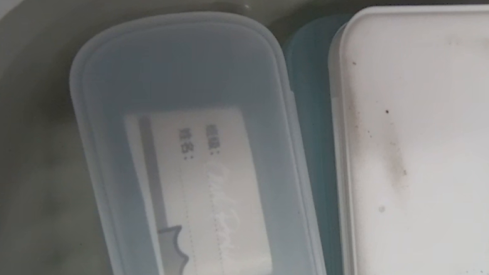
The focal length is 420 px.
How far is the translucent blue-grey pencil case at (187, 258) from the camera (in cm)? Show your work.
Physical span ~ 8.0 cm
Edge pixels: (113, 273), (317, 232)
Span in the image = sqrt((317 - 113)**2 + (273 - 232)**2) = 208 px
Depth = focal length * physical span / span in the image = 420 * 8.0 / 208 = 16.2 cm
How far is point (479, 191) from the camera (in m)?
0.199
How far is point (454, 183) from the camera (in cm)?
19.5
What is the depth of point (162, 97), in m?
0.158
